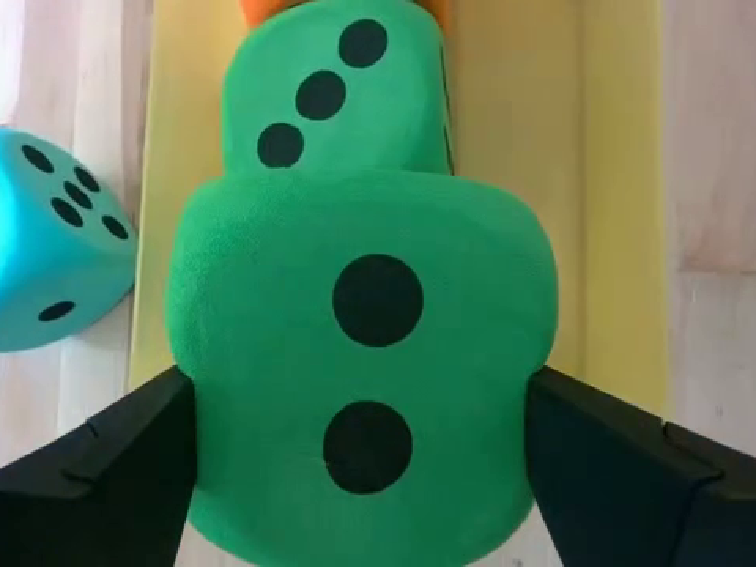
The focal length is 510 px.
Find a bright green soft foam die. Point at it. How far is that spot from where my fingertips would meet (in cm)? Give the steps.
Where the fingertips would meet: at (362, 377), depth ~ 11.0 cm
Bright green soft foam die: at (361, 300), depth ~ 9.2 cm
Ahead = object depth - fingertip depth = 9.2 - 11.0 = -1.8 cm
Right of the fingertips ~ -0.2 cm
Down from the fingertips ~ -1.7 cm
Total distance = sqrt(ahead**2 + right**2 + down**2) = sqrt((-1.8)**2 + (-0.2)**2 + (-1.7)**2) = 2.5 cm
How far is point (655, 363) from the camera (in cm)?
20.8
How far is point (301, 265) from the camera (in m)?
0.092
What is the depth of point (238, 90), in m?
0.178
